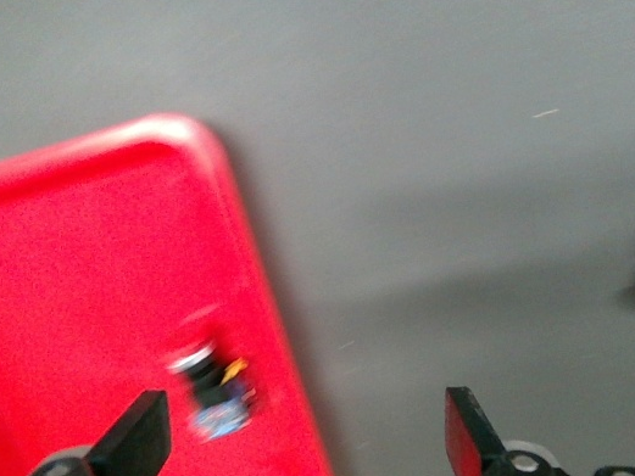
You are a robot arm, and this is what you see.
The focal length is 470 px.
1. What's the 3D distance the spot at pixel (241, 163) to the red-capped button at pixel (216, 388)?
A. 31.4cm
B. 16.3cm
B.
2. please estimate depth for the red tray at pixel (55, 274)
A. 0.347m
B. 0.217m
A.
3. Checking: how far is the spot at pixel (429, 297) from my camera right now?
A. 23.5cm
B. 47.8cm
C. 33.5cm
C.
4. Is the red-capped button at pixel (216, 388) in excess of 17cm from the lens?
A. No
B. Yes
B.
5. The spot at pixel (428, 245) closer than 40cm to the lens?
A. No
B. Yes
B.
